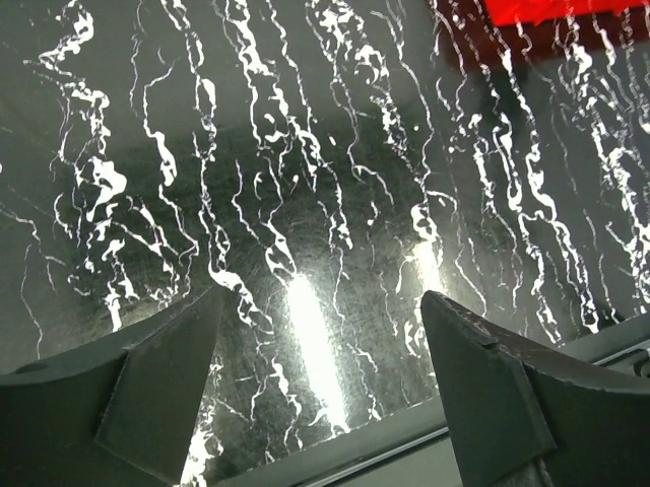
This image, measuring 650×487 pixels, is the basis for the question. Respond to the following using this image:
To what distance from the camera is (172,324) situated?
0.337ft

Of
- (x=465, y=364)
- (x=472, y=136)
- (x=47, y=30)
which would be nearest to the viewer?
(x=465, y=364)

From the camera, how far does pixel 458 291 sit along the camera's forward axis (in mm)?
439

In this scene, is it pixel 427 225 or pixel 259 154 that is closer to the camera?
pixel 259 154

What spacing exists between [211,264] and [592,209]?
0.474 meters

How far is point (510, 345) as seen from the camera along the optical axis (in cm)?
9.2

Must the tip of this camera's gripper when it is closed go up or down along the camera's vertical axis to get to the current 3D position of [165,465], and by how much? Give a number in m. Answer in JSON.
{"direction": "down", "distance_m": 0.036}

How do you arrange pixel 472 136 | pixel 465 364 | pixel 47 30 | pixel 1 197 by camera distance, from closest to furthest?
pixel 465 364 → pixel 1 197 → pixel 47 30 → pixel 472 136

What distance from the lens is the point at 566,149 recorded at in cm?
50.5

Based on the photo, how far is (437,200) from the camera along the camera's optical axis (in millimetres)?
446

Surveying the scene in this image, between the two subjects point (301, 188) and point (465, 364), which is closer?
point (465, 364)

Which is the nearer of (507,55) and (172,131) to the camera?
(172,131)

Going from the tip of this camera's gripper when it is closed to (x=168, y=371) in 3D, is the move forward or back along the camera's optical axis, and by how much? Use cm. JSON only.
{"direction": "back", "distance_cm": 4.9}

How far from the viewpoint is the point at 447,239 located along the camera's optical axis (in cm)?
44.3

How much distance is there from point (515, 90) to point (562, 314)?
0.283 metres

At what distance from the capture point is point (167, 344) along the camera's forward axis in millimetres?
98

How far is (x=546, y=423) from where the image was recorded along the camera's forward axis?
6.7 centimetres

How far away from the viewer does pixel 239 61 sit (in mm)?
407

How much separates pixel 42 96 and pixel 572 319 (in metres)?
0.610

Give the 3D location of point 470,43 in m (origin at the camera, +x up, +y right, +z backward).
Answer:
(0.254, 0.179, -0.488)

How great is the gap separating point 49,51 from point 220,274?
25.9cm

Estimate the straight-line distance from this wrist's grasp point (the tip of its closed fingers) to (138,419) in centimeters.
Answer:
7.7

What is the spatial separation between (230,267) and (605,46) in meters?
0.594

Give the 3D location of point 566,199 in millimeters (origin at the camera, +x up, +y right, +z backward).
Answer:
(61, 303, -495)

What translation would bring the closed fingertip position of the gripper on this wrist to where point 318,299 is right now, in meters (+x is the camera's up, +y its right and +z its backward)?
(-0.033, -0.006, -0.247)

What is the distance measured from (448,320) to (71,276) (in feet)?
1.116

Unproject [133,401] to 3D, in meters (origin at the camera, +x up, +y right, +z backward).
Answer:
(-0.032, -0.040, -0.082)
